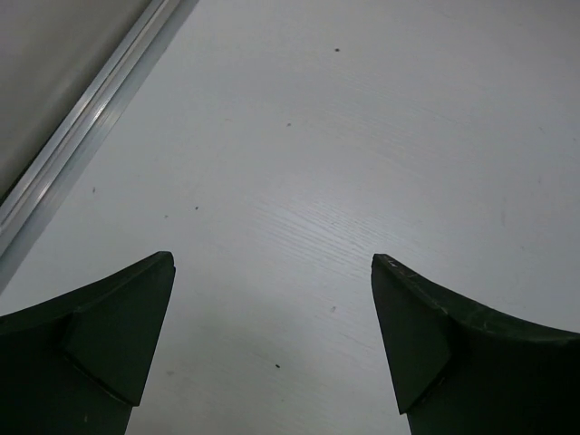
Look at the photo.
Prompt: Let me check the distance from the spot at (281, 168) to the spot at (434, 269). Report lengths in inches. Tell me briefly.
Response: Taking depth into account, the spot at (281, 168) and the spot at (434, 269) are 6.6 inches apart.

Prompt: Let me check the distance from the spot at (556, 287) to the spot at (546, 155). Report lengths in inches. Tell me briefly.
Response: Taking depth into account, the spot at (556, 287) and the spot at (546, 155) are 5.2 inches apart.

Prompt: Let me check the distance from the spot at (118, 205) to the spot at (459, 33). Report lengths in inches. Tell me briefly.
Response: Taking depth into account, the spot at (118, 205) and the spot at (459, 33) are 15.6 inches apart.

